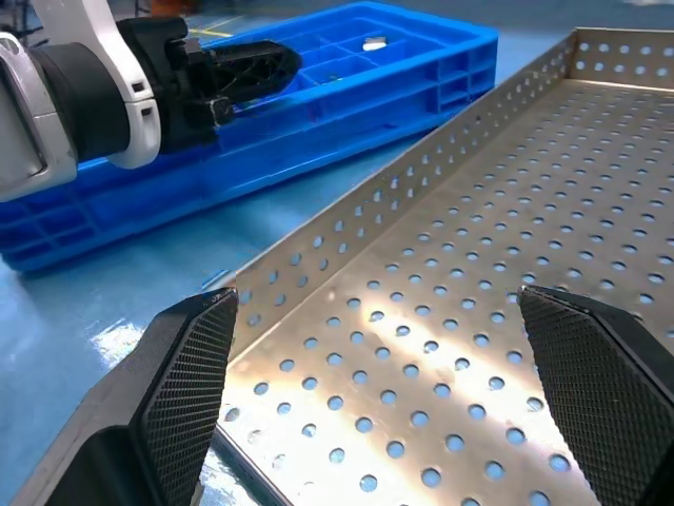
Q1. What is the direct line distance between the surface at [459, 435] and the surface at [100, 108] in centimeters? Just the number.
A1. 21.8

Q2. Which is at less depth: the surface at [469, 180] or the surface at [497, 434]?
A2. surface at [497, 434]

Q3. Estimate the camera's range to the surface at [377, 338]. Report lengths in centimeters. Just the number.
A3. 19.2

